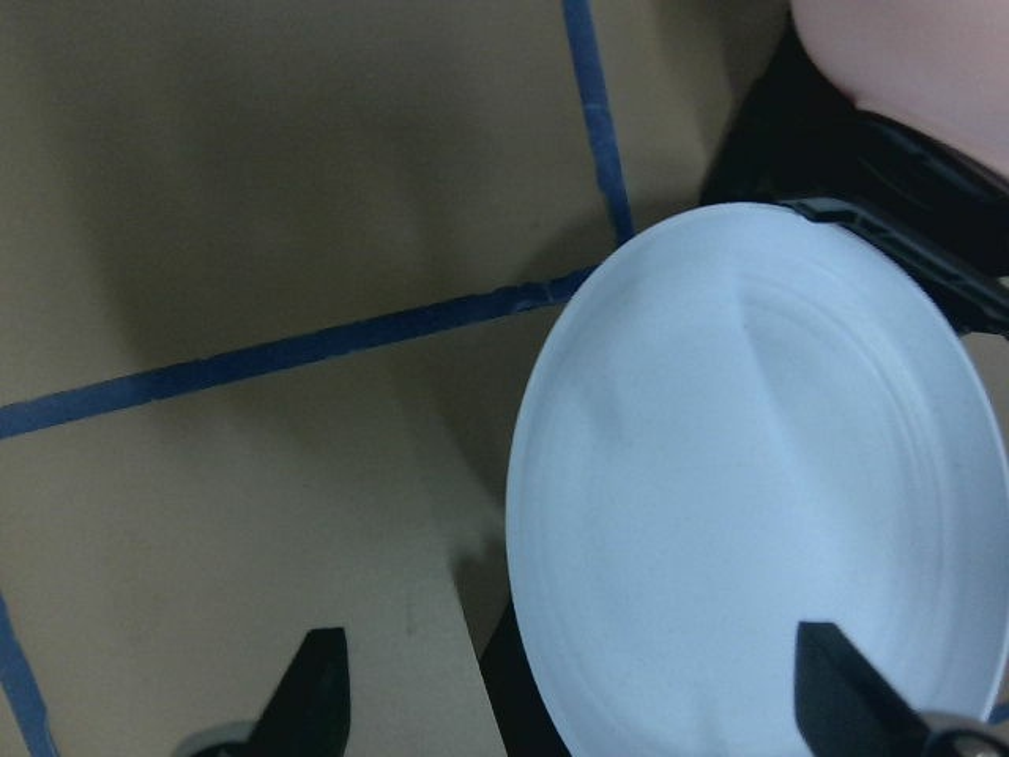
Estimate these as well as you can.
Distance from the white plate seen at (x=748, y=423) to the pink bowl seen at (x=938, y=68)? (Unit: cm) approx. 11.9 cm
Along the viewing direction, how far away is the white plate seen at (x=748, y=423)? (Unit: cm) approx. 25.3 cm
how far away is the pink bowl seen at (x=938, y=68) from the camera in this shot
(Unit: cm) approx. 19.1 cm
